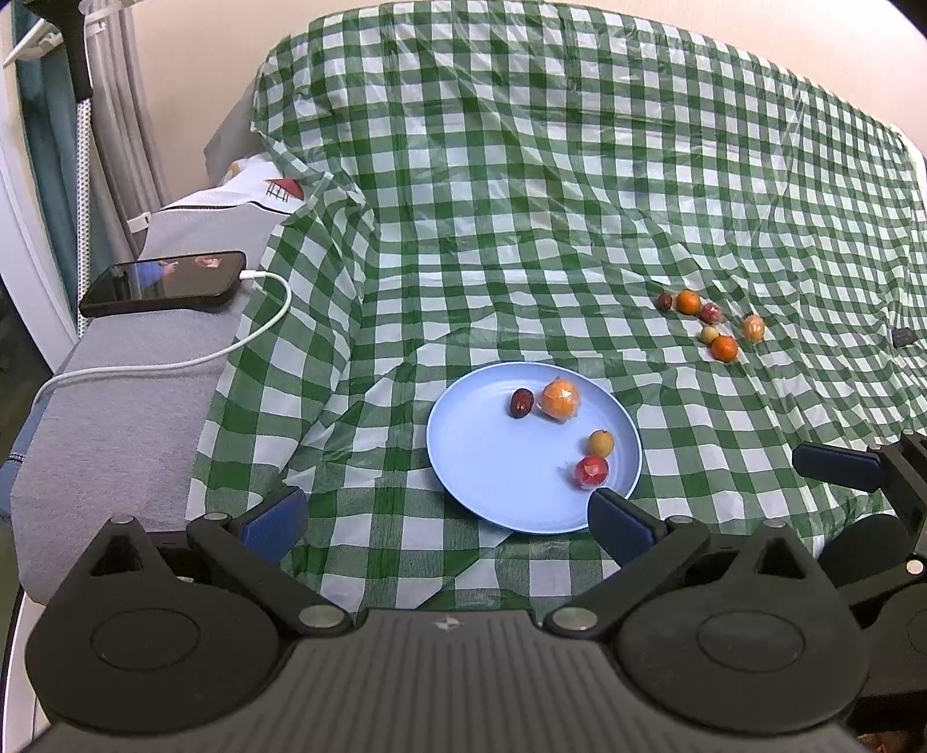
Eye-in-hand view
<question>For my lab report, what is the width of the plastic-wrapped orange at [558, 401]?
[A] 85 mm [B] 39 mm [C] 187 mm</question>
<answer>B</answer>
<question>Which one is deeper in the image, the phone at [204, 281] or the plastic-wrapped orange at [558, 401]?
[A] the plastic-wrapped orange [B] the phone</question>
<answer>A</answer>
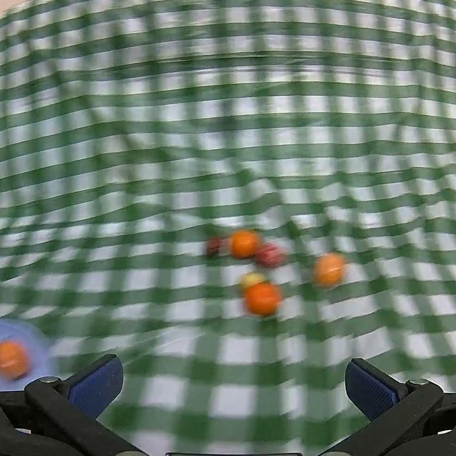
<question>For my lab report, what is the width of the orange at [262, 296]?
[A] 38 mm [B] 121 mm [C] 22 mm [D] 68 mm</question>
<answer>A</answer>
